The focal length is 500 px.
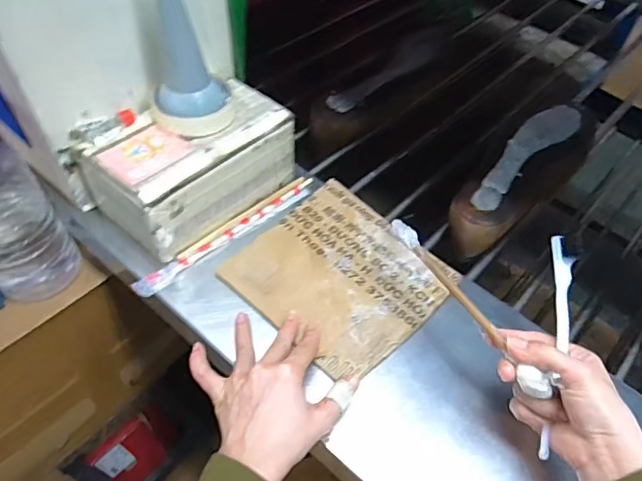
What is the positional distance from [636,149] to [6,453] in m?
1.390

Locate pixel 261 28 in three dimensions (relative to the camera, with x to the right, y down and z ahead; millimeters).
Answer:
(-107, -390, 964)

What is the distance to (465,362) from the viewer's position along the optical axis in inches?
18.28

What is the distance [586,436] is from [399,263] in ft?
0.801

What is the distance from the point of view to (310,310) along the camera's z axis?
0.486 m

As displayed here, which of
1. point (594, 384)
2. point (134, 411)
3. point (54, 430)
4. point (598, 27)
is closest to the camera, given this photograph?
point (594, 384)

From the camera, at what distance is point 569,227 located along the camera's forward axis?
1.330 meters

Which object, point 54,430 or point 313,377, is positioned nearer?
point 313,377

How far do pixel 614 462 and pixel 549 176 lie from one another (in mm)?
455

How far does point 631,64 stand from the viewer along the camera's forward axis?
115.1 centimetres

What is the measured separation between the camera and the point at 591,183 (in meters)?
1.283

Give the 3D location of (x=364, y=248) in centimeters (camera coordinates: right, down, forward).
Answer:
(4.7, 1.0, 53.3)

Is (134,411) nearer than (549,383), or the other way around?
(549,383)

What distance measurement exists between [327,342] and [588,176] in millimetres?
1110

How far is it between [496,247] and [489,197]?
66mm

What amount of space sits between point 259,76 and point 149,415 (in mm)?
696

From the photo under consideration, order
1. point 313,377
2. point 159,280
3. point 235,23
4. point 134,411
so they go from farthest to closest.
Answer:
point 134,411 > point 235,23 > point 159,280 > point 313,377

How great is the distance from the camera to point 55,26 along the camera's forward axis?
1.505 feet

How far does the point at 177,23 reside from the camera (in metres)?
0.474

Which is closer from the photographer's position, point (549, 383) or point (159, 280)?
point (549, 383)

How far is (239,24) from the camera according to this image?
59.1cm

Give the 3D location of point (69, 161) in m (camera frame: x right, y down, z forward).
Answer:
(-0.253, -0.078, 0.527)

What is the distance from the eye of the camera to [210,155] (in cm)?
51.1
